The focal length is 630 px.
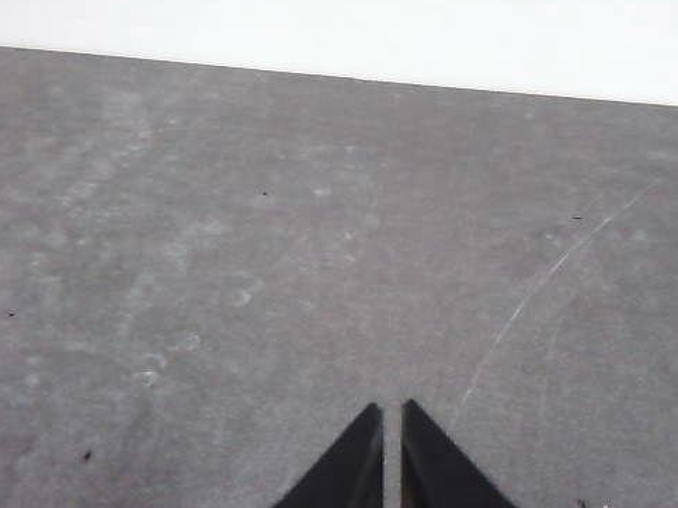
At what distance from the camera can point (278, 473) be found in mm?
253

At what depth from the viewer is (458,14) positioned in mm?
641

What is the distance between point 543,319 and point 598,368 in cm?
4.3

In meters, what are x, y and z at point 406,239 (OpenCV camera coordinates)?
(0.044, -0.010, 0.411)

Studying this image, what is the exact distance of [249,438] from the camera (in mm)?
268

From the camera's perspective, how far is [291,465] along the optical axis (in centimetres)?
25.7

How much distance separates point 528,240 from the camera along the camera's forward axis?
1.370ft

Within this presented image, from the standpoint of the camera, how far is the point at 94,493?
24.4cm

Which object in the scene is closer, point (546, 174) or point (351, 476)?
point (351, 476)

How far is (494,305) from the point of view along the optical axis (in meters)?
0.35

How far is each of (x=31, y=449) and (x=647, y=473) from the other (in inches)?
9.94

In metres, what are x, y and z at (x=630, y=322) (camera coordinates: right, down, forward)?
(0.165, 0.039, 0.348)

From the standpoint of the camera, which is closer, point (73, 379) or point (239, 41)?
point (73, 379)

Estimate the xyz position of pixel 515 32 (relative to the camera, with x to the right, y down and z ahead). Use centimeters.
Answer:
(18.1, -22.7, 64.6)

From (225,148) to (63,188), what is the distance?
125mm

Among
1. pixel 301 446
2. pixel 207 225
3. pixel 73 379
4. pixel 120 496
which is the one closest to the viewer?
pixel 120 496

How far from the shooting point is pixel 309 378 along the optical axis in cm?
29.9

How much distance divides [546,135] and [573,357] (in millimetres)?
323

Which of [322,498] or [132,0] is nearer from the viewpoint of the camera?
[322,498]

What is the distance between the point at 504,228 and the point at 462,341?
0.433 ft

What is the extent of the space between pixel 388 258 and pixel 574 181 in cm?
20.4

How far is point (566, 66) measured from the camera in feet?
2.17

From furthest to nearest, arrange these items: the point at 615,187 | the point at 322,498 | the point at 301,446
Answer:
the point at 615,187
the point at 301,446
the point at 322,498
